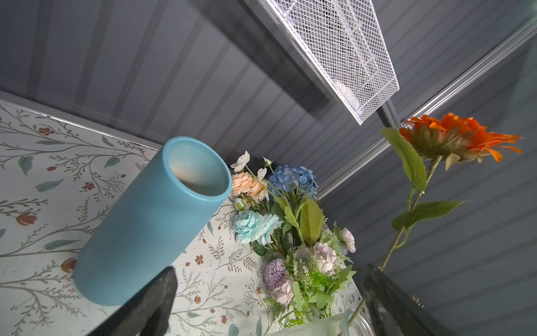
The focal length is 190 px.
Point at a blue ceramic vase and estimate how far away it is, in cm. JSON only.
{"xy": [151, 220], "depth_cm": 15.8}
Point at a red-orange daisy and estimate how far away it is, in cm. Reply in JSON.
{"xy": [453, 136], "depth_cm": 19.5}
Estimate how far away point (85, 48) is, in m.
0.308
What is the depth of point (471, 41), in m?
0.561
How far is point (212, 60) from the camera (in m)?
0.382
